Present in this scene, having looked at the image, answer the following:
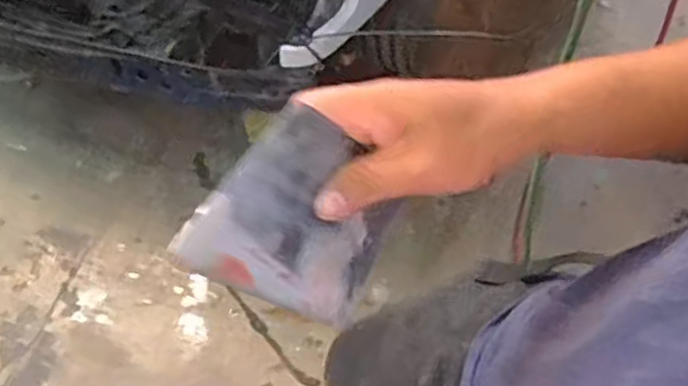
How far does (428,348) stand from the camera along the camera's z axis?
72.9cm

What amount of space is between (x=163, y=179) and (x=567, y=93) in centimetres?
147.4

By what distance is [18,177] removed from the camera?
5.835 ft

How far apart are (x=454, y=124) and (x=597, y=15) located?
74.75 inches

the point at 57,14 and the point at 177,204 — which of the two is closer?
the point at 57,14

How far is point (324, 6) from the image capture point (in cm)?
133.3

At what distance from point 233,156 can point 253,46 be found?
35.7 cm

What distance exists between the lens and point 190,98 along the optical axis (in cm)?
139.9

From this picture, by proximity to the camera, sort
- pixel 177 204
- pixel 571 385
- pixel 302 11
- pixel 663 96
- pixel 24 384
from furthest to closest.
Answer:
pixel 177 204
pixel 24 384
pixel 302 11
pixel 663 96
pixel 571 385

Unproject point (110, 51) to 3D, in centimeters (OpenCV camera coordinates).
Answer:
(-44.1, -26.7, 138.3)

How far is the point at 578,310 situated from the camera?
0.41 meters

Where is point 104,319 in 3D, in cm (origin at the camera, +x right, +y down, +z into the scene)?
(-50.4, 26.7, 154.1)

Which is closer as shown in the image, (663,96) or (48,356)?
(663,96)

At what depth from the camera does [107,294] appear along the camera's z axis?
5.171 ft

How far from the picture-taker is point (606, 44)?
2.13 m

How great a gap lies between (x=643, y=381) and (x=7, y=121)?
74.56 inches

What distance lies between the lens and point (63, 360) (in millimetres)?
1466

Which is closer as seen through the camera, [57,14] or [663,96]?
[663,96]

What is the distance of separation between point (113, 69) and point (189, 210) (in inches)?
16.28

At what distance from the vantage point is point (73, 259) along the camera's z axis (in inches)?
64.68

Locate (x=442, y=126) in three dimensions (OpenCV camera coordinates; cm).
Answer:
(5.1, -3.4, 37.6)

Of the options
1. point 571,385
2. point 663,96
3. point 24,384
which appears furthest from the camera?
point 24,384

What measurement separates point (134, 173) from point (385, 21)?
759mm
